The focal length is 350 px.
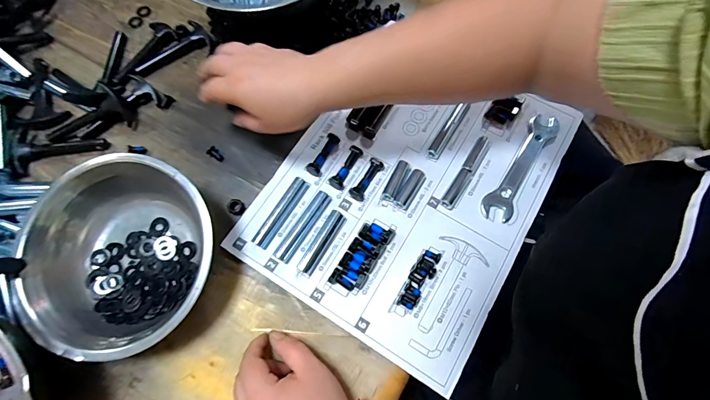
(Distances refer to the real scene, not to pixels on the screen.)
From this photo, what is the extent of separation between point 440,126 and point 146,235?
35.9 centimetres

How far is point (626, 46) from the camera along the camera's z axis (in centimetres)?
22.1

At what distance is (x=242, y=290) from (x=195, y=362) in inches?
3.19

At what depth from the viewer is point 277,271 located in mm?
374

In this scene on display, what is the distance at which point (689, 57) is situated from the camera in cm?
18.9

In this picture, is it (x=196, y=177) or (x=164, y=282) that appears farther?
(x=196, y=177)

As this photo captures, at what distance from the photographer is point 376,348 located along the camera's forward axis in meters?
0.35

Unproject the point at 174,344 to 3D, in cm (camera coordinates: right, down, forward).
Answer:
(-18.4, 14.7, 35.7)

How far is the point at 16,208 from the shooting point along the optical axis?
0.38 metres

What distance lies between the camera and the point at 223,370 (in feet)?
1.15

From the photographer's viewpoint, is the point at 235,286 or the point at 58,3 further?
the point at 58,3

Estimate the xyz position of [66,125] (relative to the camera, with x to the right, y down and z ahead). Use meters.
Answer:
(-0.355, -0.092, 0.431)

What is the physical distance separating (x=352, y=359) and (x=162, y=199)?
0.867 feet

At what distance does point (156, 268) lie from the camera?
1.232ft

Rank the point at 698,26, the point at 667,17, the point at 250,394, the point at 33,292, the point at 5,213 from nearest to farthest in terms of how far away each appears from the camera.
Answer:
the point at 698,26
the point at 667,17
the point at 250,394
the point at 33,292
the point at 5,213

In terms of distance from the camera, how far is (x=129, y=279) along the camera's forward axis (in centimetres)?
37.6

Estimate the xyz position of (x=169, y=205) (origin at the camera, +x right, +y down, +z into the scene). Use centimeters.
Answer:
(-20.3, 0.6, 38.4)

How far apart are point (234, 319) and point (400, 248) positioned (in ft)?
0.62

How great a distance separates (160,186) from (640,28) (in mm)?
424

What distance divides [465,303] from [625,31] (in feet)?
0.87

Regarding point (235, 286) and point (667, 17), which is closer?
point (667, 17)

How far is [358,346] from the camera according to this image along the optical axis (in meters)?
0.36

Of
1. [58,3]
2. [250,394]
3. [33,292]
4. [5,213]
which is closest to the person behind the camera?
[250,394]
